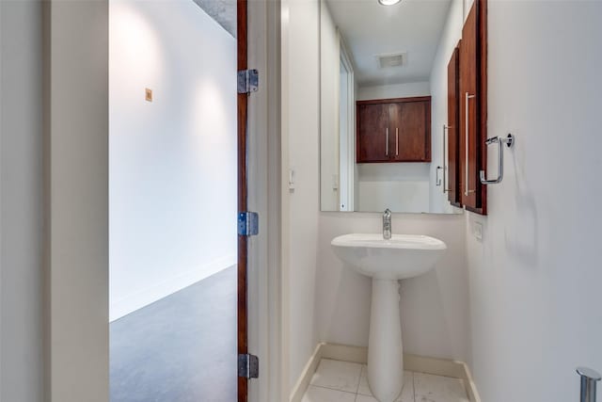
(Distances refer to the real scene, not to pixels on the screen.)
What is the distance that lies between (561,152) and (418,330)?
1520mm

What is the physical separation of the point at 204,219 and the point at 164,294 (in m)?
1.02

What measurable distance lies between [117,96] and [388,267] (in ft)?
8.23

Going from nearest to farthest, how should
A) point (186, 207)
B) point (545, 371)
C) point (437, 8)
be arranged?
point (545, 371) < point (437, 8) < point (186, 207)

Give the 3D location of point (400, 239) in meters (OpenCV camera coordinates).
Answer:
(0.56, 0.22, 1.86)

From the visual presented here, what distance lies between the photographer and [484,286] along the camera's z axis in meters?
1.47

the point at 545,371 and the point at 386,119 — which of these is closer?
the point at 545,371

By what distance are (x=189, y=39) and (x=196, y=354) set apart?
319 cm

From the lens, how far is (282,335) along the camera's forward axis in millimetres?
1392

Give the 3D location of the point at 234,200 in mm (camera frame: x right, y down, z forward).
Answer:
(-968, -14, 4789)

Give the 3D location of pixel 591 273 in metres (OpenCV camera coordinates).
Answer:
(0.59, 0.15, 0.67)

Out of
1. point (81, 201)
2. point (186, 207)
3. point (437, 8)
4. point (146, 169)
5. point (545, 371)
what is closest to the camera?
point (81, 201)

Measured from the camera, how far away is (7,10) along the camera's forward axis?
0.41 meters

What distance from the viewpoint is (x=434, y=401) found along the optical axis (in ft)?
5.57

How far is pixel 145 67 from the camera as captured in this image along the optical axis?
9.76 ft

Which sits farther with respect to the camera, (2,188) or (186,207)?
(186,207)

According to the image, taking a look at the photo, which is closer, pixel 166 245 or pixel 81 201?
pixel 81 201

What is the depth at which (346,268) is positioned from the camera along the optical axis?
211 centimetres

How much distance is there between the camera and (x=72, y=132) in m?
0.48

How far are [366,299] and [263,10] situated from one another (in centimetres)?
169

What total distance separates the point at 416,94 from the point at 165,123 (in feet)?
7.85

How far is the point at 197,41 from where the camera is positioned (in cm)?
374

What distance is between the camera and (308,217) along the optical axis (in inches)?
75.5
